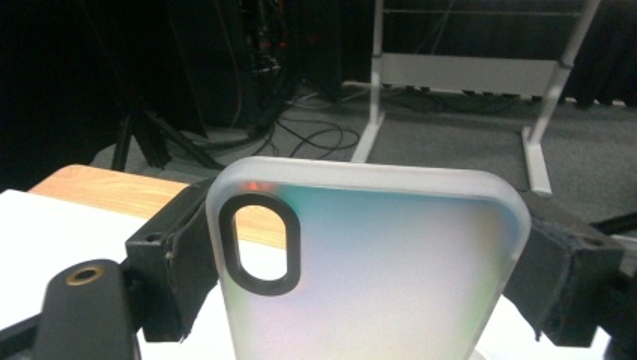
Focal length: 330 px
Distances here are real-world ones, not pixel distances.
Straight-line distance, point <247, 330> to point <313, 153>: 1553mm.
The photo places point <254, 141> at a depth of 1738mm.
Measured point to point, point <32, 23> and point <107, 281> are 1507mm apart.
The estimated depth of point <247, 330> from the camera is 84mm.
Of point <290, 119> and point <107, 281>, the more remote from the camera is point <290, 119>.
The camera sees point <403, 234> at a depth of 67mm.
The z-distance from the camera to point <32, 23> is 1107mm.
